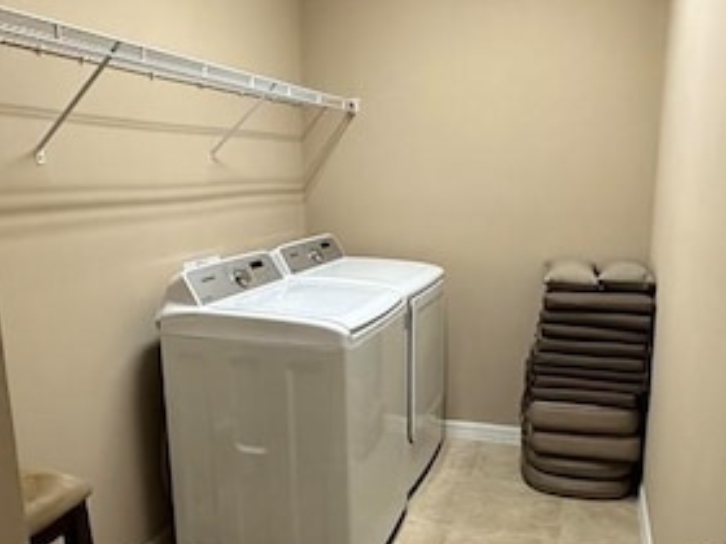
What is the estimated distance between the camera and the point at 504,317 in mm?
3289

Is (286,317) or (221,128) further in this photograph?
(221,128)

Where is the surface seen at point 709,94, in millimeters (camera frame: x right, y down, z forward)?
(899, -453, 1682)

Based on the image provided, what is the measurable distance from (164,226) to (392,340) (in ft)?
3.00

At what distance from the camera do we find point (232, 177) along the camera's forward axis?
2876 mm

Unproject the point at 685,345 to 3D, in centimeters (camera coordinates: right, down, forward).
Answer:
(93, 21, 182)

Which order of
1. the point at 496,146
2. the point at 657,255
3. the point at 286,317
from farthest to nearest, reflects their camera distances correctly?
the point at 496,146 → the point at 657,255 → the point at 286,317

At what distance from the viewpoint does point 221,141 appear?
9.08 feet

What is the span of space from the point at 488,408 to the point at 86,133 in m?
2.28

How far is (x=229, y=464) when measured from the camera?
87.0 inches

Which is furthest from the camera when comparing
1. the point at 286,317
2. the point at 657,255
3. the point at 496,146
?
the point at 496,146

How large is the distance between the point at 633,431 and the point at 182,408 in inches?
72.6

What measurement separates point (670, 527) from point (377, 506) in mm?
970

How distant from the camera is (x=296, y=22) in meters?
3.40

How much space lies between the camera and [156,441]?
246cm

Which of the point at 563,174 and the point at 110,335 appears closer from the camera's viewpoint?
the point at 110,335

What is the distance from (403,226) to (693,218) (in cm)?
174

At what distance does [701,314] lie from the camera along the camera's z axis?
1.60 metres

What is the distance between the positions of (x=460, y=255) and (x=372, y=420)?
132 cm

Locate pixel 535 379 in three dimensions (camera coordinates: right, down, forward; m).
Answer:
(0.77, 0.48, 2.88)

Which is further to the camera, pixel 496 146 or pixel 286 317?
pixel 496 146

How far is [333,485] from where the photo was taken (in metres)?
2.08

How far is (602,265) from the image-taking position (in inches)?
120
